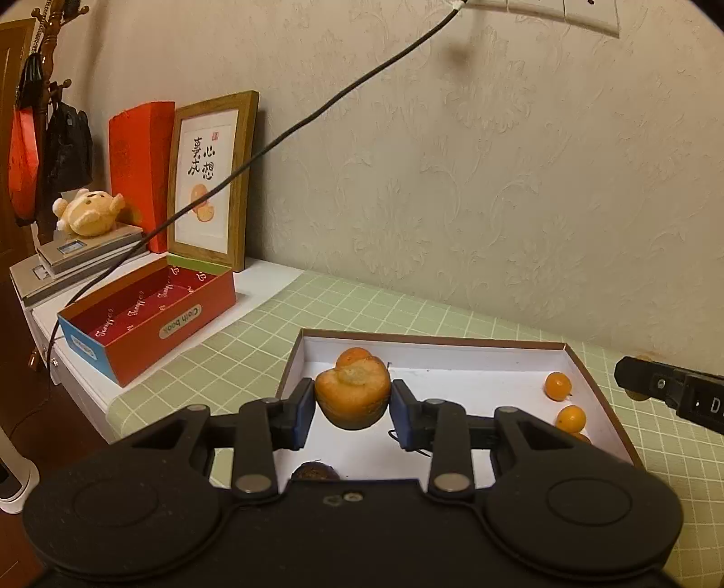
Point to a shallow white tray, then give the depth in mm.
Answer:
(430, 357), 381 mm

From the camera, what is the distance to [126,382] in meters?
0.328

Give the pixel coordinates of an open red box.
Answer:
(150, 311)

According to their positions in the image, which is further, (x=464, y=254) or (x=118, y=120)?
(x=118, y=120)

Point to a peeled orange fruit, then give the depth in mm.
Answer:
(352, 393), 141 mm

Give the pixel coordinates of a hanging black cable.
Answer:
(293, 130)

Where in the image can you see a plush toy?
(88, 212)

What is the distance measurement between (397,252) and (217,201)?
363 mm

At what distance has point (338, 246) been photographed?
606 mm

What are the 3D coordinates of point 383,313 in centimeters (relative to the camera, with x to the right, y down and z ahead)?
(4.0, 1.0, 49.5)

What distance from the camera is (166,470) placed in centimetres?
5.9

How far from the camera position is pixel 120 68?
0.667m

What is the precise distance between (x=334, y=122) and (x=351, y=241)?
213 mm

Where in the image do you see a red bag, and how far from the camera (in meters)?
[140,172], 0.633 meters

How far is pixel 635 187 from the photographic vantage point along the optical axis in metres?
0.342

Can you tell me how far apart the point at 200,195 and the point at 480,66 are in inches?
22.58

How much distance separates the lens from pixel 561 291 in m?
0.461

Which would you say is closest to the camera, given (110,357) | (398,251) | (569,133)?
(110,357)

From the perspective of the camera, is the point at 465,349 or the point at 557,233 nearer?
the point at 465,349

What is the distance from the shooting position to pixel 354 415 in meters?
0.140

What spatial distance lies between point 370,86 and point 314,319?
37.8 cm

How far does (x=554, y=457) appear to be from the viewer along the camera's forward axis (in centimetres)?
6.3

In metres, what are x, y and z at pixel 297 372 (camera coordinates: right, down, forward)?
(-0.063, 0.071, 0.357)
